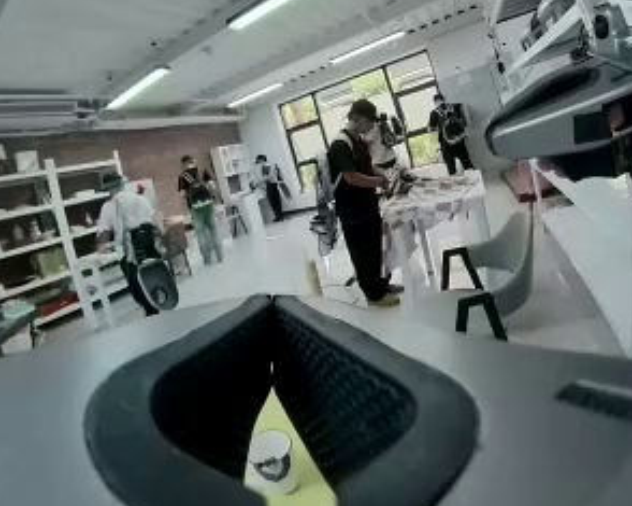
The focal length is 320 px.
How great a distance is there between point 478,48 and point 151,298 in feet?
19.07

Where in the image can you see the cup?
(271, 455)

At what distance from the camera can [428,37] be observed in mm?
4440

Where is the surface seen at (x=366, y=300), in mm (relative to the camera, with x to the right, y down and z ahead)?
(431, 410, 2935)

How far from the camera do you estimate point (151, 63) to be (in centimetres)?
303.8

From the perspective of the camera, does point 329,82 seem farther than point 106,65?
Yes

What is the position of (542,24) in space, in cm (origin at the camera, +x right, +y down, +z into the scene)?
(140.9, -119.0, 142.1)

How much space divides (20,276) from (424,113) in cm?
631.9

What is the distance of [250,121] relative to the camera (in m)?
4.94

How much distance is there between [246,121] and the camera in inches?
195.36

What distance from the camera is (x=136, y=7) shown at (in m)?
1.96

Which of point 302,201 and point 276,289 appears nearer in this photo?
point 276,289

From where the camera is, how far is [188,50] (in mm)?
2807

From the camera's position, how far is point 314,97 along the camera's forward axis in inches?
184.76

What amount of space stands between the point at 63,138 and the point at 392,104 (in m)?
5.17

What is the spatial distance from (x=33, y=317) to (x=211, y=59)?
367.5cm

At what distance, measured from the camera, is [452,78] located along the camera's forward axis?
4858 millimetres

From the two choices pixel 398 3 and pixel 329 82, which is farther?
pixel 329 82
